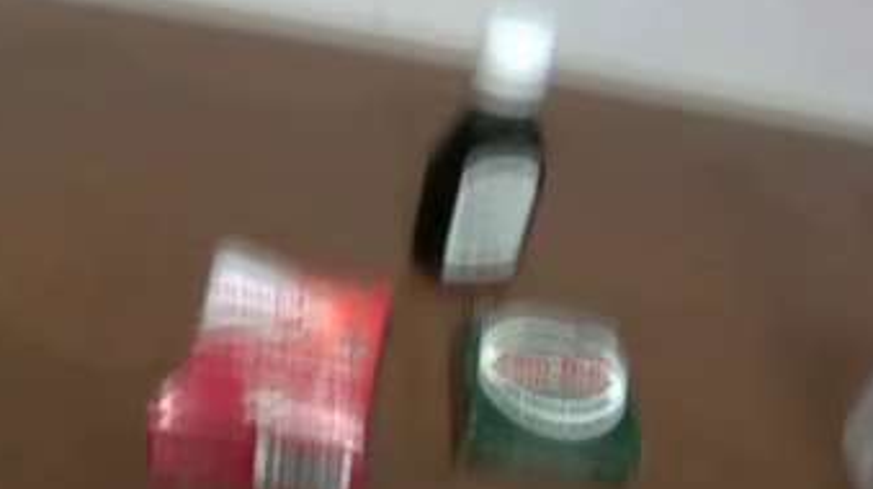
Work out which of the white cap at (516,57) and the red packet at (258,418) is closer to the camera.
The red packet.

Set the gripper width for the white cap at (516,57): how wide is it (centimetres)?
Approx. 2.8 centimetres.

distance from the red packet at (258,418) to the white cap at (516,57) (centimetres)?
Approx. 16.8 centimetres.

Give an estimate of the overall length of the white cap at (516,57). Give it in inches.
Approx. 1.6 inches.

